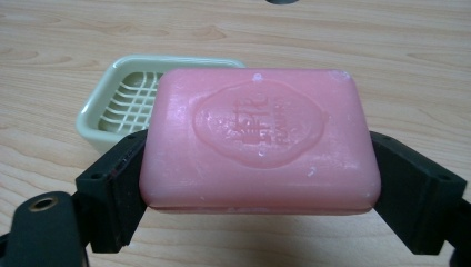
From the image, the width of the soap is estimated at 48 millimetres.
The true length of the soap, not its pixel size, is 69 millimetres.
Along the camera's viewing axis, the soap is 72 millimetres out.
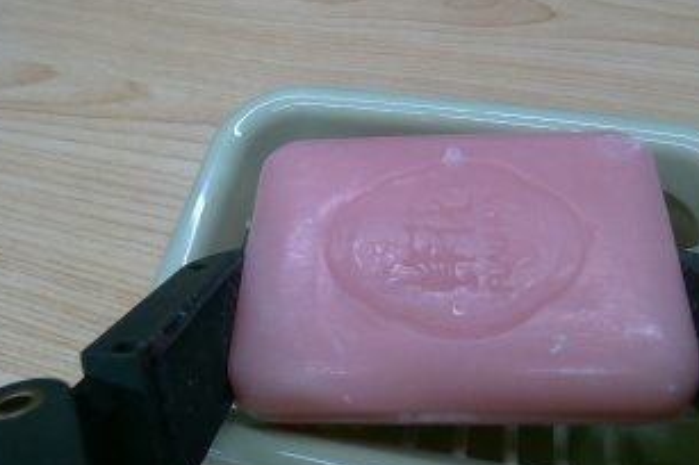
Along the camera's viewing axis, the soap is 81 millimetres out.
